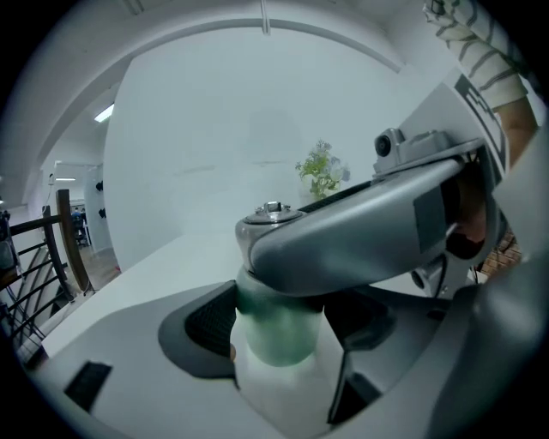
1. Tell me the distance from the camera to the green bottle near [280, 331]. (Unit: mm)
84
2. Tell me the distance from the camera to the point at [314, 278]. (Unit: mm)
43
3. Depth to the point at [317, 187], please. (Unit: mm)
423
